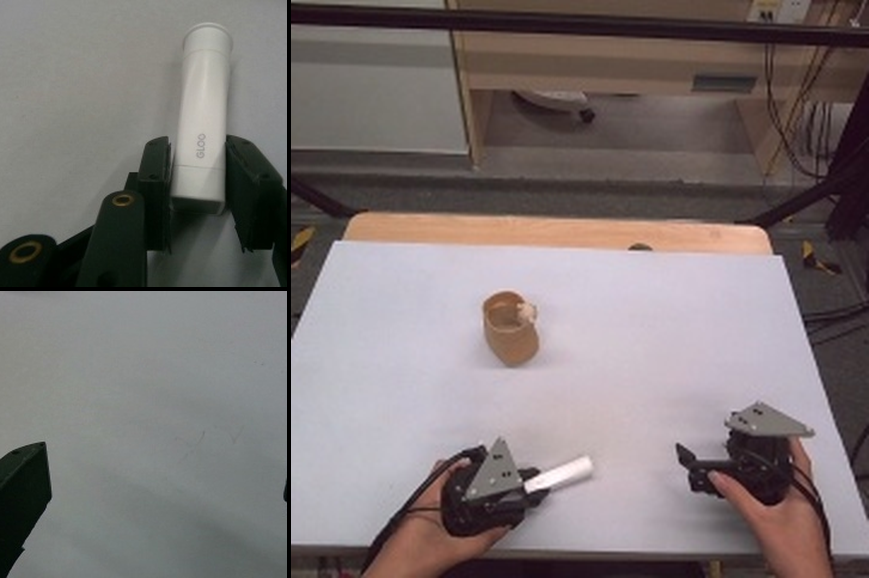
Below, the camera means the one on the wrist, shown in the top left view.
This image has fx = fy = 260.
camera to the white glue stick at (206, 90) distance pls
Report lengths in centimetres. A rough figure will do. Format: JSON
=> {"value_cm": 9}
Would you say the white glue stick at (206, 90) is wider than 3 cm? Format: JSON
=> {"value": false}
